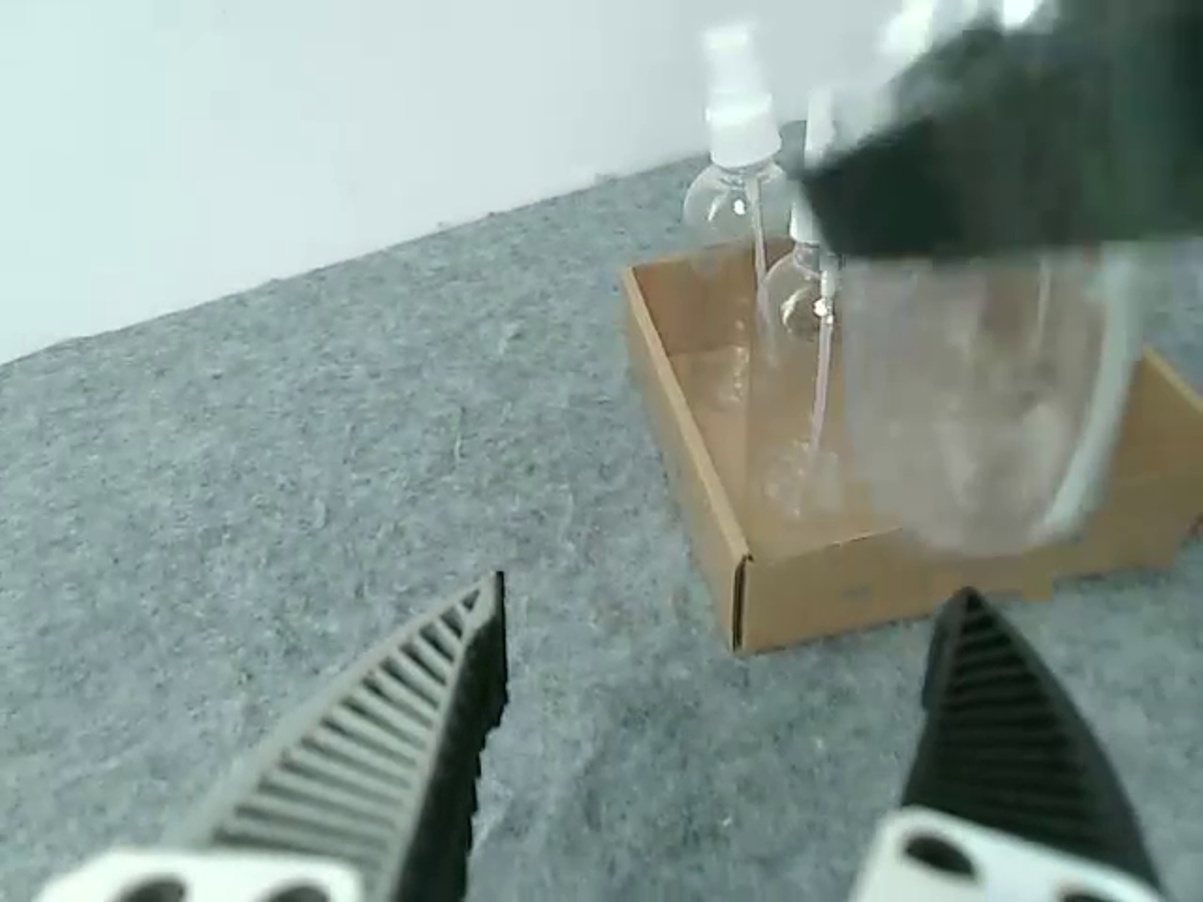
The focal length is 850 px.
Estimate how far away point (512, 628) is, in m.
0.284
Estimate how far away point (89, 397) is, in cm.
40.3
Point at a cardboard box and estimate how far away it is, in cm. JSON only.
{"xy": [841, 574], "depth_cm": 24.5}
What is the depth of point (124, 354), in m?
0.425
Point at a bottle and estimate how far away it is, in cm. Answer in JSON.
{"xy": [737, 202], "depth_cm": 28.8}
